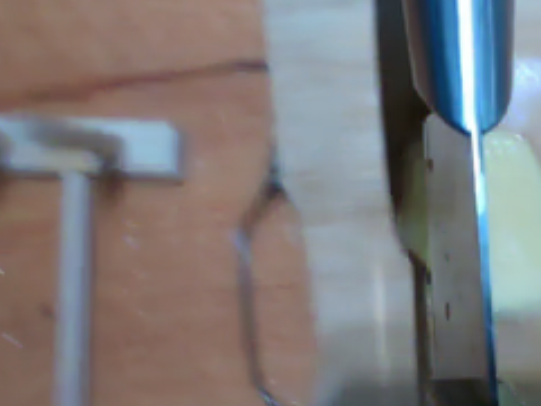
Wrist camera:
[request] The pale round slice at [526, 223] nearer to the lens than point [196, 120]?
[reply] yes
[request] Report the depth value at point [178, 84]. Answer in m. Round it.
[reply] Around 0.39 m.
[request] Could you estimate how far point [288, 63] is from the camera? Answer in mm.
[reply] It's 367 mm away.
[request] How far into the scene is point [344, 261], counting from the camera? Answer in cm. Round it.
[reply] Depth: 36 cm.
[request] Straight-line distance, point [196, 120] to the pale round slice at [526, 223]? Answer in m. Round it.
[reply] Close to 0.13 m.
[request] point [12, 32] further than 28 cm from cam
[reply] yes
